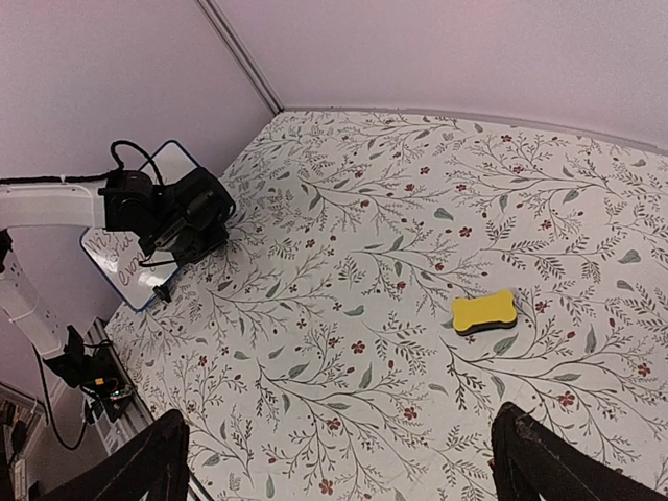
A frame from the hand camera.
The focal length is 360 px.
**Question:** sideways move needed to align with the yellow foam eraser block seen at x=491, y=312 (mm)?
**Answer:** right by 163 mm

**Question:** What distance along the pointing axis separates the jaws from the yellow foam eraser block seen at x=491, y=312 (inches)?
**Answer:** 8.8 in

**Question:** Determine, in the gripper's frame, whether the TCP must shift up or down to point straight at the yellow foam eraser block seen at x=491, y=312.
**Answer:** down

